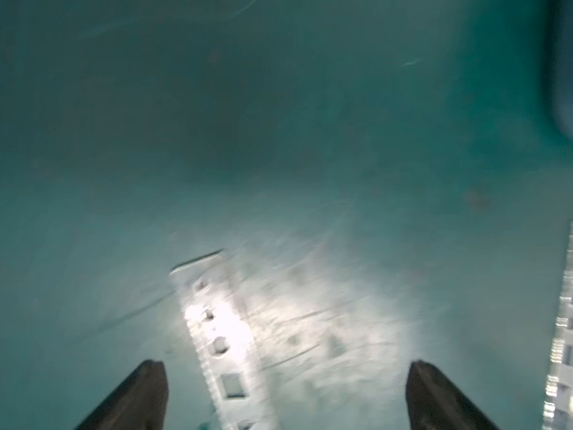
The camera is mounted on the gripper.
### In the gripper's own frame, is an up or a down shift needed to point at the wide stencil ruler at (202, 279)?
Down.

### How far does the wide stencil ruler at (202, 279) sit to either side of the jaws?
5 centimeters left.

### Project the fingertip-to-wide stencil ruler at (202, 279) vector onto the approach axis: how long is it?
8 centimeters.

